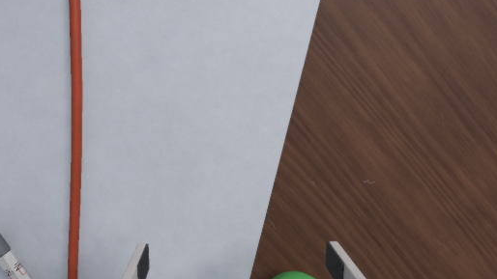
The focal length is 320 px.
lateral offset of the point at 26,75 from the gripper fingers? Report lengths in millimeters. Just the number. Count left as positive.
124

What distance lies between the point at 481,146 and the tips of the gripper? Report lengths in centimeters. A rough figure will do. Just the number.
17

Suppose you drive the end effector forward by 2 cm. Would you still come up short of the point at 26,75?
yes

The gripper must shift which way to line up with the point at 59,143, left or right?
left

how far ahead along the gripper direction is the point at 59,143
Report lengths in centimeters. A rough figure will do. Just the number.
5

